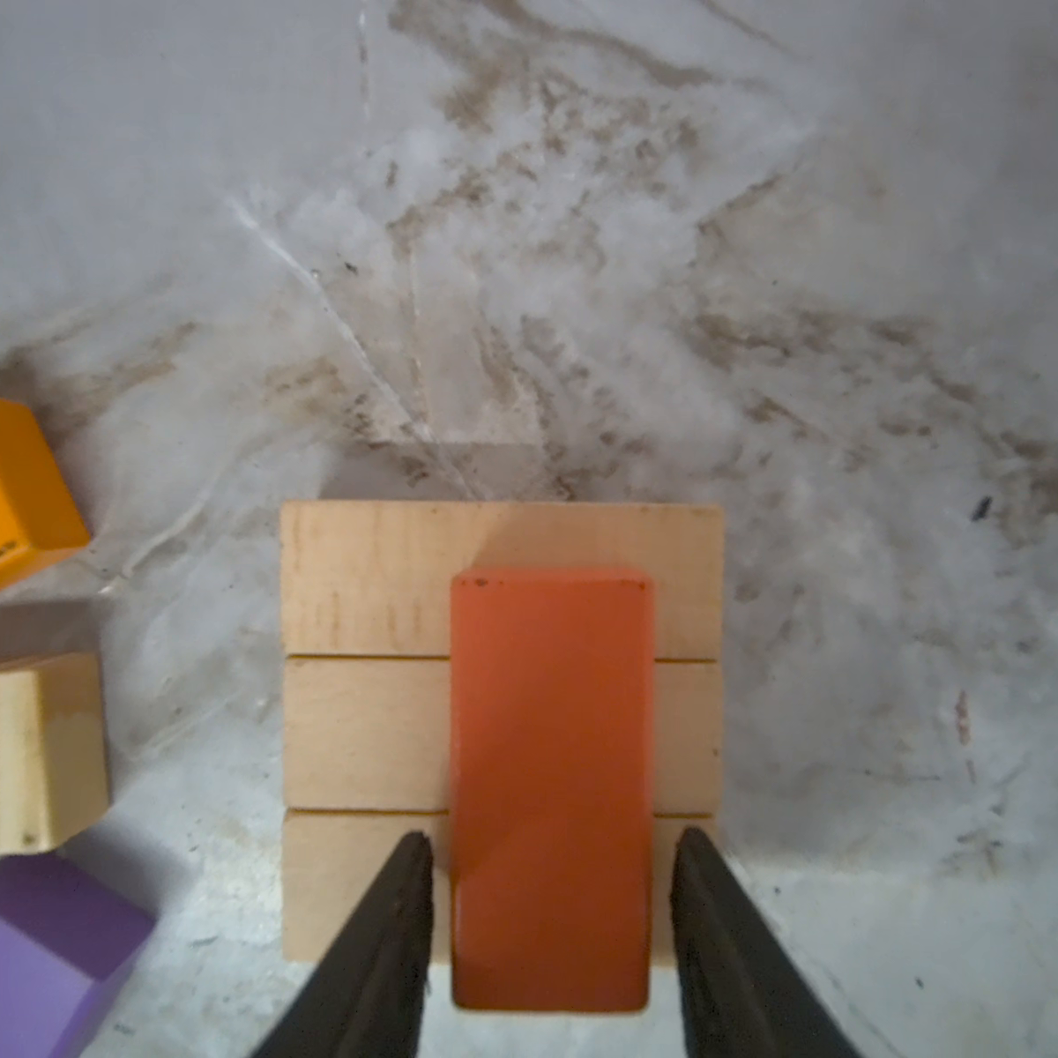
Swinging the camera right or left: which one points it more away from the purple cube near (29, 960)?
right
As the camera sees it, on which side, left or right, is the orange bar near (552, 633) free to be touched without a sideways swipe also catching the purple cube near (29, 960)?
right
